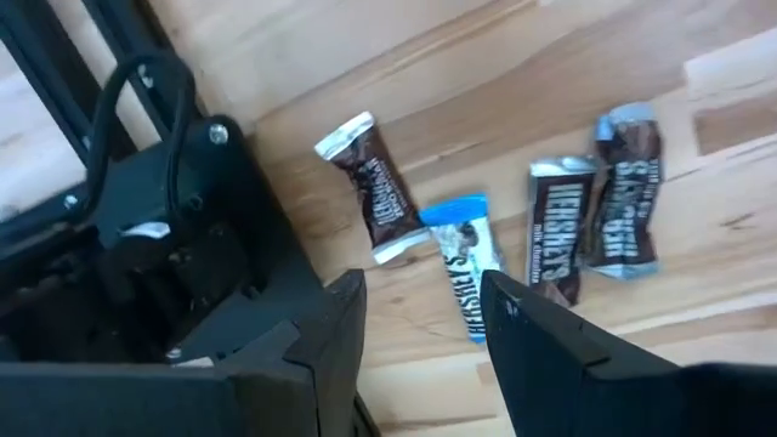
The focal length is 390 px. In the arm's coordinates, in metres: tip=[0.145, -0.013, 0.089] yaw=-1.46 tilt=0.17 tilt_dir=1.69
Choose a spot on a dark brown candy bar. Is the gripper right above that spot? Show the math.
Dark brown candy bar: at (562, 175)
Where the gripper would land: (444, 190)
Gap right in the image: about 0.054 m
Gap up in the image: about 0.014 m
Image right, in the arm's axes = (cos(yaw), sin(yaw)) = (cos(-1.46), sin(-1.46)) = (0.111, -0.994)
Image up, in the arm's axes = (-sin(yaw), cos(yaw)) = (0.994, 0.111)
Move = gap right * image right + gap up * image up = 0.054 * (0.111, -0.994) + 0.014 * (0.994, 0.111) = (0.020, -0.052) m
Target = tip + move = (0.145, -0.013) + (0.020, -0.052) = (0.165, -0.065) m
Length of the move = sqrt(0.020^2 + (-0.052)^2) = 0.056 m
Lined up (within 0.02 m)? 0.056 >= 0.02, so no
